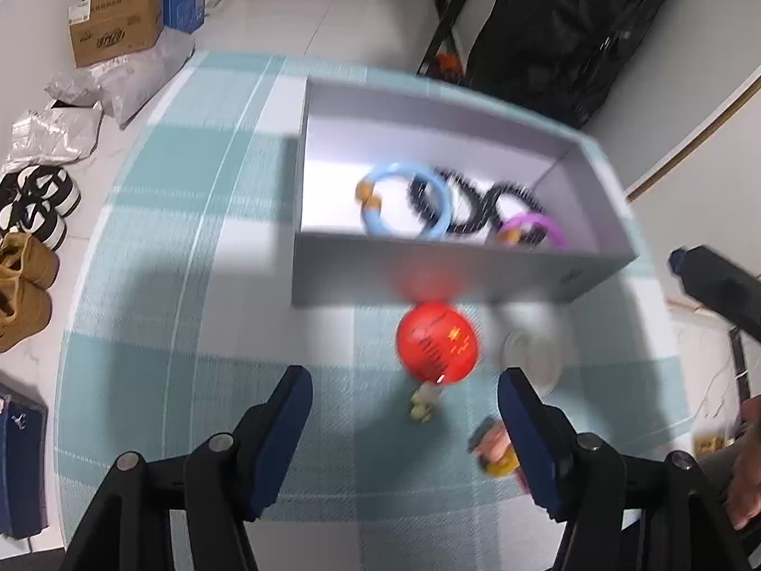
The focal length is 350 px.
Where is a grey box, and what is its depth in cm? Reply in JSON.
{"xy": [355, 127], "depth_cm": 17.7}
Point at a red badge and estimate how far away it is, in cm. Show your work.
Pixel: (436, 340)
Edge pixels: (437, 303), (437, 383)
Apparent size = 383 - 303 = 80 px
Real size ≈ 4.1 cm
Distance from the camera = focal length * real size / apparent size = 350 * 4.1 / 80 = 17.9 cm
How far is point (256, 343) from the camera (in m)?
0.14
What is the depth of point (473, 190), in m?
0.22
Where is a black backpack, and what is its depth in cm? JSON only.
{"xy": [554, 45], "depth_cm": 34.9}
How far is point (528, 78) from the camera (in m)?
0.41
